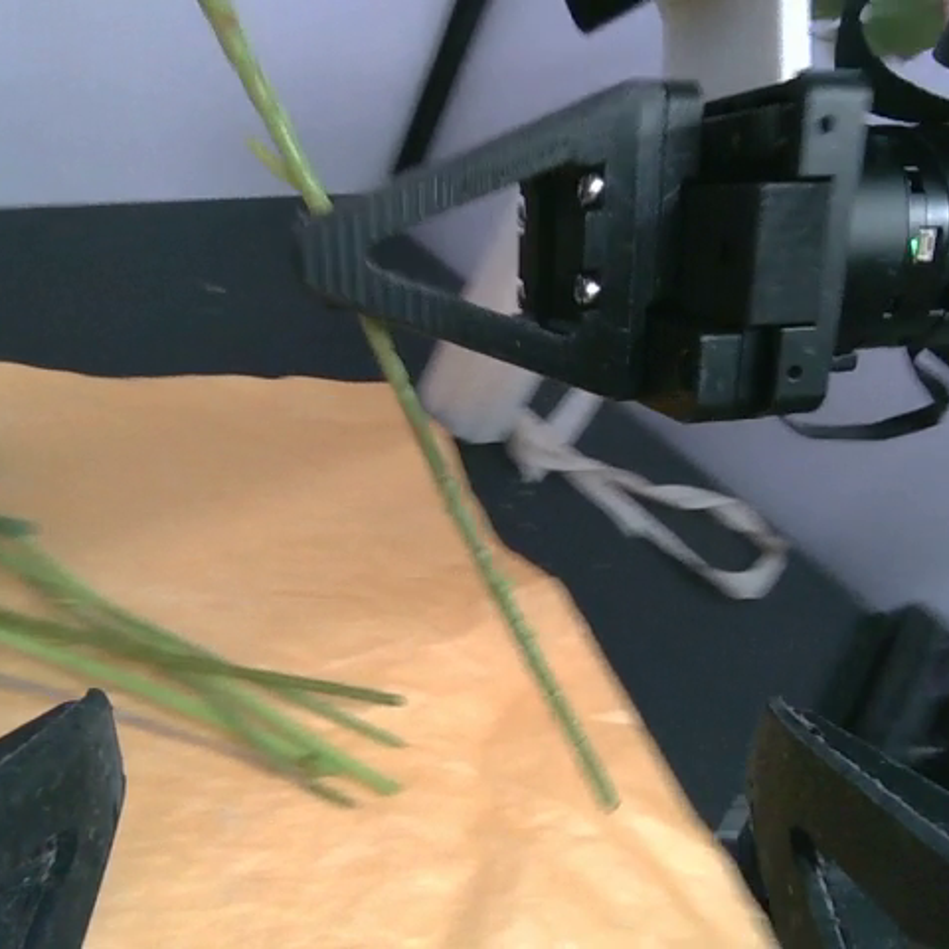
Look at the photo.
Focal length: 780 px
Sideways distance, fingertips to the orange paper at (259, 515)?
11.2cm left
how much further forward from fingertips to the orange paper
about 35.4cm
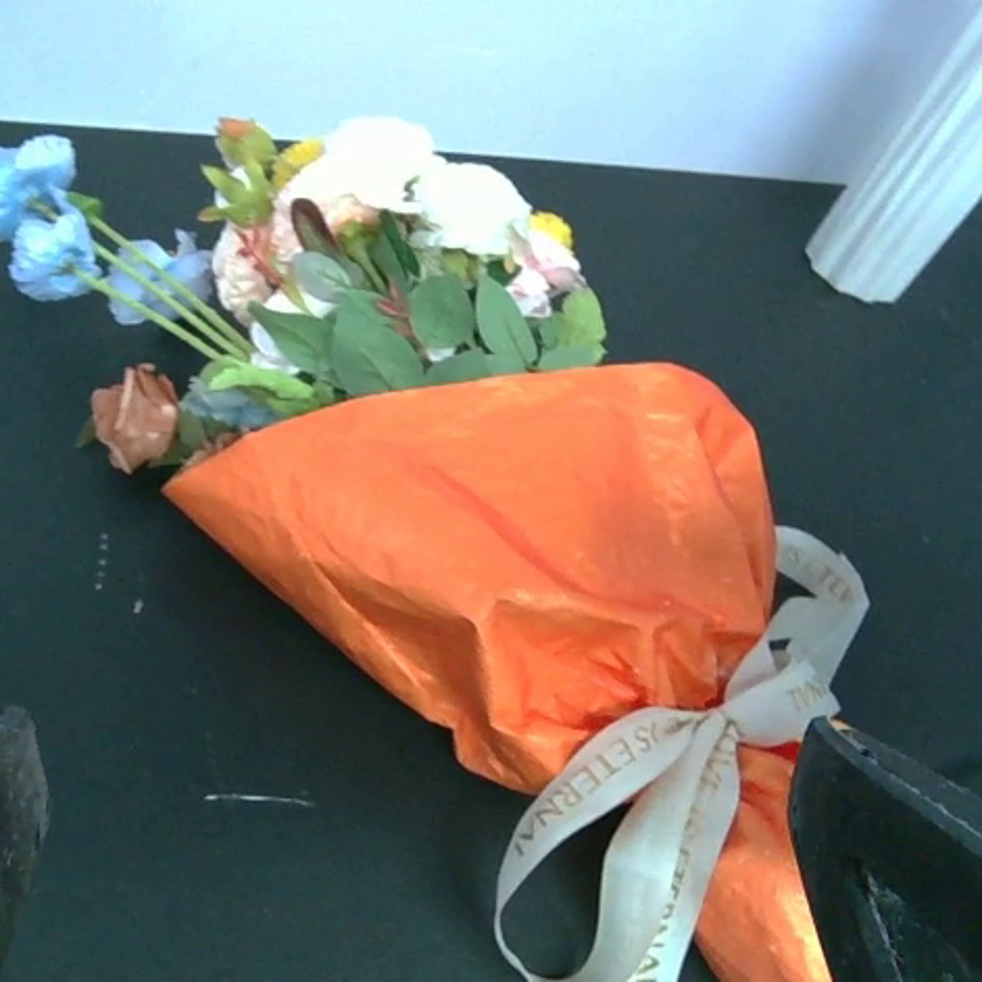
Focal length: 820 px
Sideways distance, fingertips to the orange paper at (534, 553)?
4.1cm right
how much further forward from fingertips to the ribbon
about 15.4cm
